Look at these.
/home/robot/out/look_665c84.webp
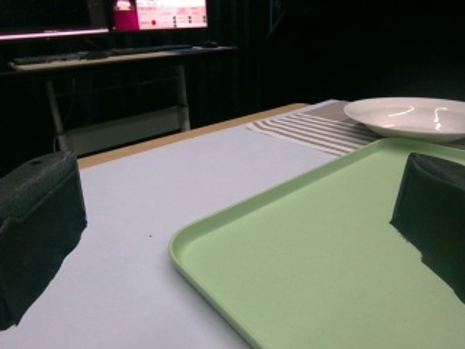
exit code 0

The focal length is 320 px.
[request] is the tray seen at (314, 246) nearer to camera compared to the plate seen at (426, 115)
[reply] Yes.
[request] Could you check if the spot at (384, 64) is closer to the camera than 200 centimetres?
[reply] Yes.
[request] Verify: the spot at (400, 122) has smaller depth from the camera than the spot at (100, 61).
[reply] Yes.
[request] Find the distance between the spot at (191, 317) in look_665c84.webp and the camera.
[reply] 19.9 centimetres.
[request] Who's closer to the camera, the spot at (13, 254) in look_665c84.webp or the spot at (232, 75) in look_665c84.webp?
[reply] The spot at (13, 254) in look_665c84.webp.
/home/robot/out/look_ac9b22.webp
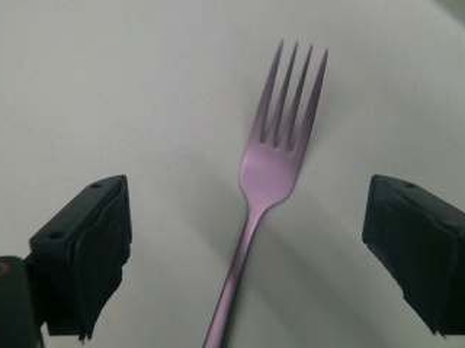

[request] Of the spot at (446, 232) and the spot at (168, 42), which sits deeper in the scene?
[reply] The spot at (168, 42).
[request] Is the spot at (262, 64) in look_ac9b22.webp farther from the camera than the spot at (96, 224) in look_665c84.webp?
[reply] No.
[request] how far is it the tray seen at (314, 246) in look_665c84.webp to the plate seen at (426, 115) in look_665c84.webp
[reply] 41.6 centimetres.
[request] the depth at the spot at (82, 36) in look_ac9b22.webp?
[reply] 15.5 centimetres.
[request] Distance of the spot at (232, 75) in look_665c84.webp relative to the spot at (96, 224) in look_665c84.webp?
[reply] 193.9 centimetres.
